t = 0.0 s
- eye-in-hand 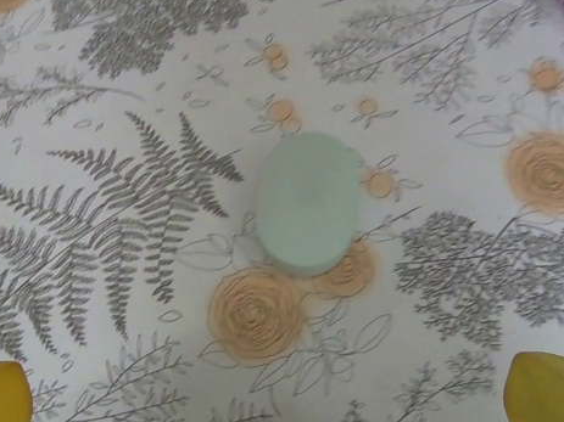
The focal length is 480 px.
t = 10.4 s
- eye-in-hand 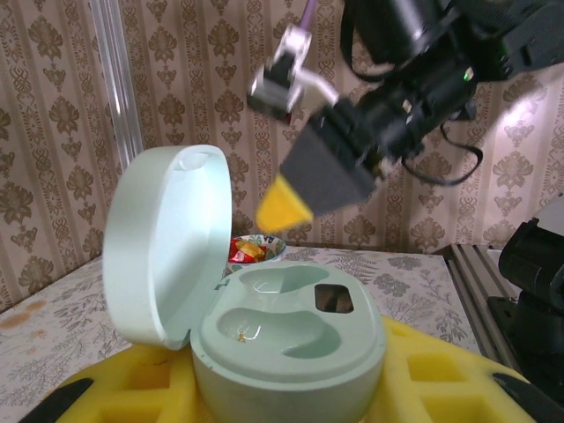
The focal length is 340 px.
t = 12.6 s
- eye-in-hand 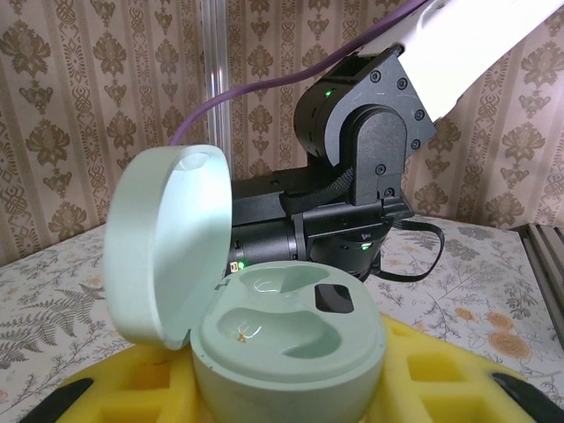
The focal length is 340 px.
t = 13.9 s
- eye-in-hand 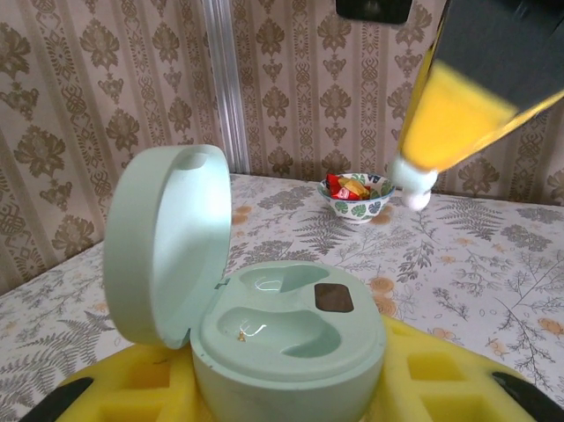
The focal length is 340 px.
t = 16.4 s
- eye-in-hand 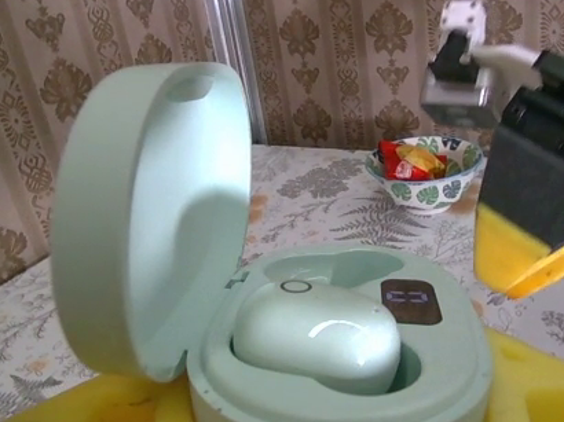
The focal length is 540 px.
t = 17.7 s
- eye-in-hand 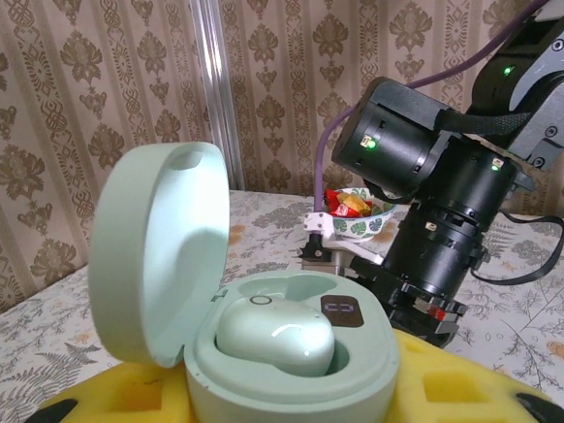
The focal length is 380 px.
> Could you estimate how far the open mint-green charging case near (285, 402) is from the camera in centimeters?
5.3 centimetres.
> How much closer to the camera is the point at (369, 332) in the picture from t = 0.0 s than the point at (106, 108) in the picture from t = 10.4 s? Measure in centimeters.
56.8 centimetres.
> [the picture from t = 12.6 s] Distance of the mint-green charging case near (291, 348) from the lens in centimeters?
6.5 centimetres.
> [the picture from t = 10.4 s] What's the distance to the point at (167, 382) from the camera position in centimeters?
6.5 centimetres.
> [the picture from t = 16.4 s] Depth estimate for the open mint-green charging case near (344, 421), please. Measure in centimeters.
5.5 centimetres.
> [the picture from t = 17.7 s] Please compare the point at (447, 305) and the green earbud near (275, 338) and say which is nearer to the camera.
The green earbud near (275, 338).
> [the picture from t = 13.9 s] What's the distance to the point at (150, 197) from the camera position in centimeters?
5.2 centimetres.
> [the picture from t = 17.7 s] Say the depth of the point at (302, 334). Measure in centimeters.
6.2 centimetres.
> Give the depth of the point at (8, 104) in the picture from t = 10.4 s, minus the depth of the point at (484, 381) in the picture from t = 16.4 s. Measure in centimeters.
50.0 centimetres.
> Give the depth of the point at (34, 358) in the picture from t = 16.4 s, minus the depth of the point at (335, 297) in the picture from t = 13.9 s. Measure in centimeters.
37.7 centimetres.
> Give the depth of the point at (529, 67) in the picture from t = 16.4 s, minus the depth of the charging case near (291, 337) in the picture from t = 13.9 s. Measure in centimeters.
17.3 centimetres.
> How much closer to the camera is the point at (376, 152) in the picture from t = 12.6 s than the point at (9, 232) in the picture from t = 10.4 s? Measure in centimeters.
37.8 centimetres.
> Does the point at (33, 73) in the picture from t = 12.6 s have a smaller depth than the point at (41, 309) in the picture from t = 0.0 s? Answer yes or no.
No.
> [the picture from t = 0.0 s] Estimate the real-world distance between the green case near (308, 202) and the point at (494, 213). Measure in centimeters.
8.7 centimetres.
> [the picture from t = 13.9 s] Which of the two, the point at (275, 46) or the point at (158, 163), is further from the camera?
The point at (275, 46).
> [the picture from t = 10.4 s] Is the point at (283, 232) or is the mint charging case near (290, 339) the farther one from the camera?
The point at (283, 232).
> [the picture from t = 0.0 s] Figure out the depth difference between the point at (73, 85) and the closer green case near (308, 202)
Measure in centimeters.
5.5 centimetres.
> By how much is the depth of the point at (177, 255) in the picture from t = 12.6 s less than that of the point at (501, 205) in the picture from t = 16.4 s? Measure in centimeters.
13.4 centimetres.
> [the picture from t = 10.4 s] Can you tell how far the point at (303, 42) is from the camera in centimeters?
24.8 centimetres.
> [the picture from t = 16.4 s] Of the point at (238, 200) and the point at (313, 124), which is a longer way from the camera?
The point at (313, 124).
